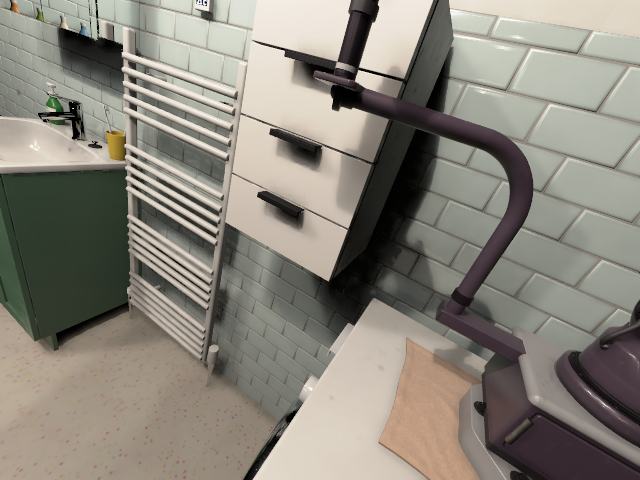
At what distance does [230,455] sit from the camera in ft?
3.396

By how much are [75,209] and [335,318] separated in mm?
1050

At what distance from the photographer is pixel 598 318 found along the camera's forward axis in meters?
0.558

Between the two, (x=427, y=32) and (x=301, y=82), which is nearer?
(x=427, y=32)

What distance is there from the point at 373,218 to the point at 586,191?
1.338 ft

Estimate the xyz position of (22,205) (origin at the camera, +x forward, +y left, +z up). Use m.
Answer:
(0.876, 0.974, 0.113)

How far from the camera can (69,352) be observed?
1.194 metres

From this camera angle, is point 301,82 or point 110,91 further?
point 110,91

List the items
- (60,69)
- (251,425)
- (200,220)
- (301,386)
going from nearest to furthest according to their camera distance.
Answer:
(200,220) < (301,386) < (251,425) < (60,69)

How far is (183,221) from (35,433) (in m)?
0.896

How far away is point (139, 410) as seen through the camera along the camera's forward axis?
107.9 centimetres

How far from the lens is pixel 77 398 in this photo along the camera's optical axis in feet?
3.460

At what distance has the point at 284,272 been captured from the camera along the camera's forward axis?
0.933 metres

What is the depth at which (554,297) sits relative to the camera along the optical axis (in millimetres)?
584

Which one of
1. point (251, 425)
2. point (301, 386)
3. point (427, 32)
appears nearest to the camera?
point (427, 32)

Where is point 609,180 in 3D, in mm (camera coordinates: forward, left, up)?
(495, -536, 110)

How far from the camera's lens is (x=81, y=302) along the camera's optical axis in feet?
3.892

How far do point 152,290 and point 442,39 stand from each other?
133.2 centimetres

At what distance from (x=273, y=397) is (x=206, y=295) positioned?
543mm

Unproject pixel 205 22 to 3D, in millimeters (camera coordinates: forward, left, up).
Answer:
(810, 347, 658)

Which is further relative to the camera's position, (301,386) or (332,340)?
(301,386)

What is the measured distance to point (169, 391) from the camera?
1.171 meters

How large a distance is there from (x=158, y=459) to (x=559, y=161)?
148.0 centimetres
